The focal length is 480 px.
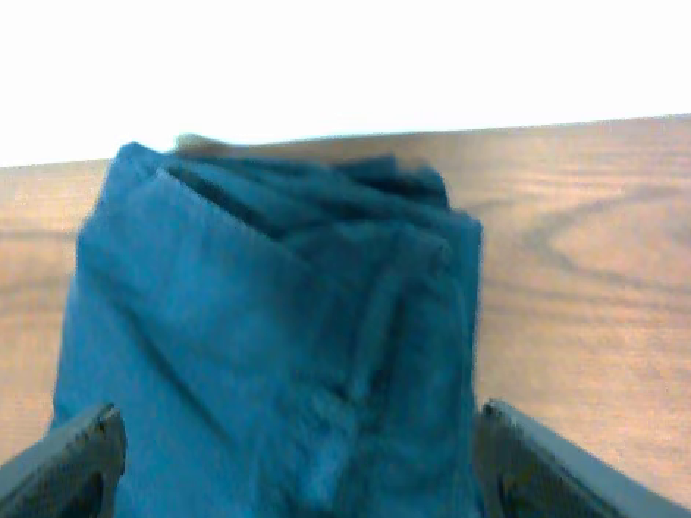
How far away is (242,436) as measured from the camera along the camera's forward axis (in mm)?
243

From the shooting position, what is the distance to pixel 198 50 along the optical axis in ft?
1.011

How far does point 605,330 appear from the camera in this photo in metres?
0.331

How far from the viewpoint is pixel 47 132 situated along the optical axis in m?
0.388

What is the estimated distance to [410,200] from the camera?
0.336 m

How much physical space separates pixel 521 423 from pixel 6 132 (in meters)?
0.466

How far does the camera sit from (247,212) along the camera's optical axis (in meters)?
0.297

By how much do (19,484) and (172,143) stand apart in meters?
0.385

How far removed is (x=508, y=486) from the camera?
0.274 feet

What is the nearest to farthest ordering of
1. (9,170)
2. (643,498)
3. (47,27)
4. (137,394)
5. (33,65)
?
(643,498) → (137,394) → (47,27) → (33,65) → (9,170)

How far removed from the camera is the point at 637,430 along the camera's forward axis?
30.9cm

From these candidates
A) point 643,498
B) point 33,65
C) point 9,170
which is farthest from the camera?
point 9,170

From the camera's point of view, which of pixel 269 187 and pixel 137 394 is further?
pixel 269 187

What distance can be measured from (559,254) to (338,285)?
0.560ft

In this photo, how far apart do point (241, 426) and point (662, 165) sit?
1.135ft

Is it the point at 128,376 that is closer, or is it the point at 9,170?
the point at 128,376

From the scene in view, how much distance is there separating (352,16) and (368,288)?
163mm

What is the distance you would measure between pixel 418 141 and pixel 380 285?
15.8cm

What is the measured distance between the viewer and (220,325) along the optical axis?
262mm

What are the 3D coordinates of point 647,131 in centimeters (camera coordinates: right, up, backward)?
(22.5, 9.6, -37.6)

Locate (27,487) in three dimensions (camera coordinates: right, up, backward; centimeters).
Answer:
(-4.3, -3.1, -6.0)

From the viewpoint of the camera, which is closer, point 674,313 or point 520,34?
point 520,34

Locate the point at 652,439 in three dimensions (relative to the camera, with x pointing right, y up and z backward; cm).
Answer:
(18.6, -11.0, -30.7)
